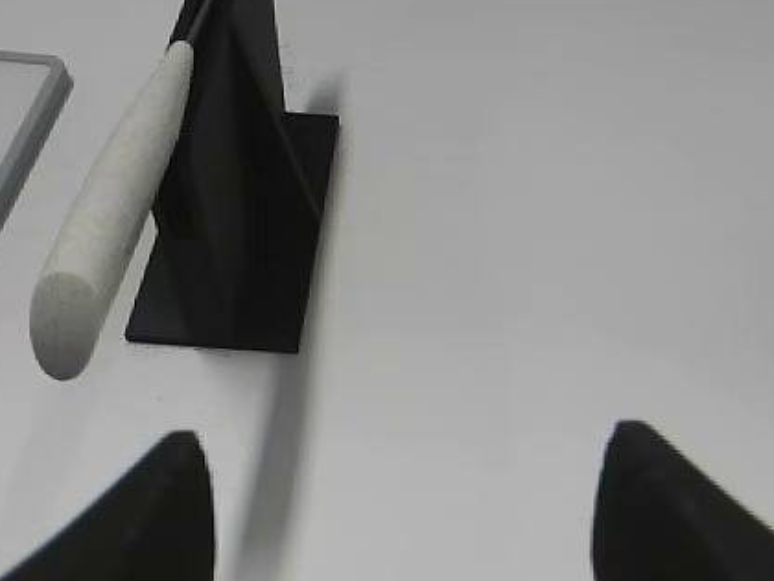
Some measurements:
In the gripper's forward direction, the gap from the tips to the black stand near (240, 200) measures 11.5 in.
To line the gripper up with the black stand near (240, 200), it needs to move 2.8 in left.
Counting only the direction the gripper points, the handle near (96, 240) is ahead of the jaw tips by 5.7 in.
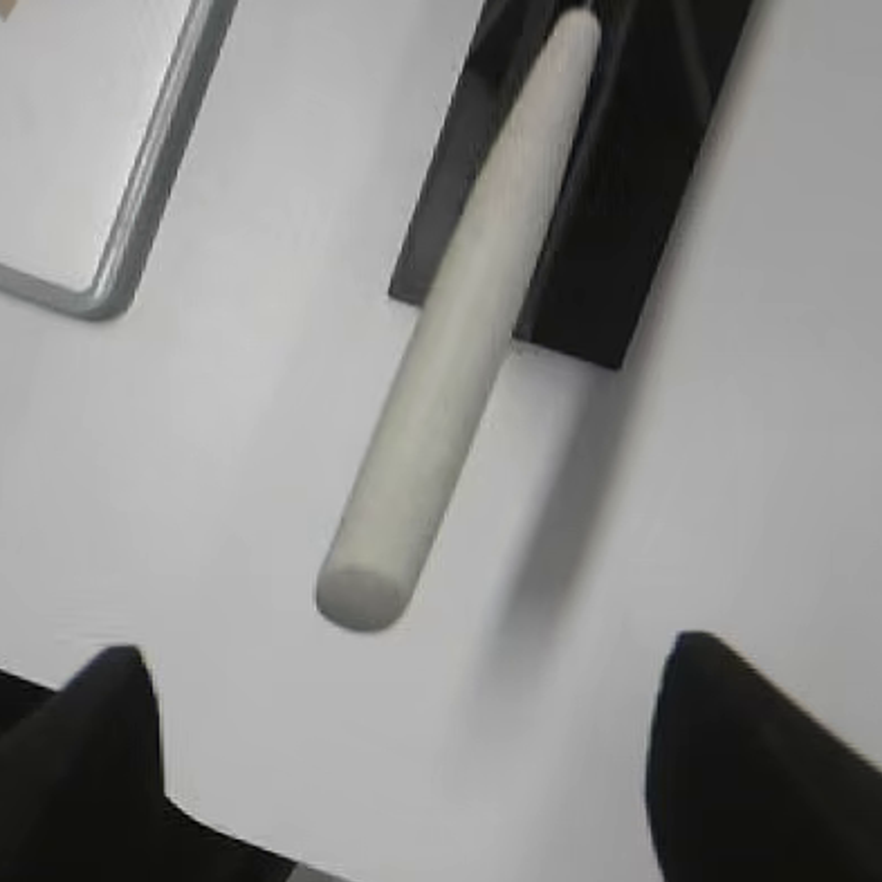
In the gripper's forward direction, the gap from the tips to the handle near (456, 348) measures 4.1 in.
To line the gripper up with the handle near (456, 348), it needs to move 0.4 in right.
